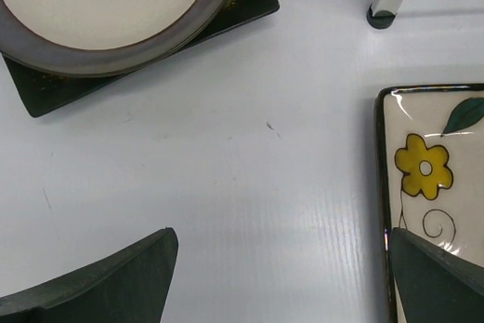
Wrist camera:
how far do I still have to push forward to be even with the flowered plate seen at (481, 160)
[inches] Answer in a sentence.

The flowered plate seen at (481, 160) lies ahead of the gripper tips, along the gripper axis, by 4 inches.

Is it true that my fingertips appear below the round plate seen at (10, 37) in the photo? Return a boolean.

True.

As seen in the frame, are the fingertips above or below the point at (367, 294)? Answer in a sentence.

The fingertips appear above the point at (367, 294) in the frame.

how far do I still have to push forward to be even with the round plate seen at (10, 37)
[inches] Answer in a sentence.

The round plate seen at (10, 37) lies ahead of the gripper tips, along the gripper axis, by 7 inches.

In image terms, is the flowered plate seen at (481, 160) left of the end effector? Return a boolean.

False

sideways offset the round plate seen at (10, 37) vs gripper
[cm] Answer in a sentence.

The side-to-side move that centers the gripper on the round plate seen at (10, 37) is 19 centimetres left.

